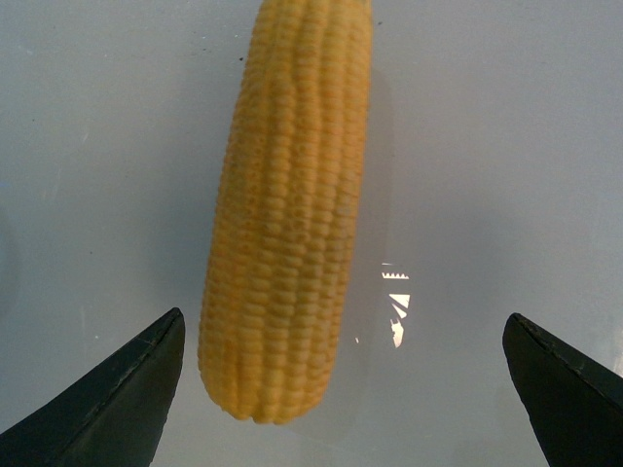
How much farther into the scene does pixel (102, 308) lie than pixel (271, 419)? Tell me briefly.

Depth difference is 2.4in.

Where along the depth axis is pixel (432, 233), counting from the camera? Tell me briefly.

Roughly 6.7in.

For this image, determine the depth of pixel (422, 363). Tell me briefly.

Close to 6.9in.

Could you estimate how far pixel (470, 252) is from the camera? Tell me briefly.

About 6.7in from the camera.

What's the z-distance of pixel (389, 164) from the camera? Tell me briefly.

Roughly 6.7in.

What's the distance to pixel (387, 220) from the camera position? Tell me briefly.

Pixel (387, 220) sits about 6.7in away.

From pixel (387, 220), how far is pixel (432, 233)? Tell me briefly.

0.8in or so.

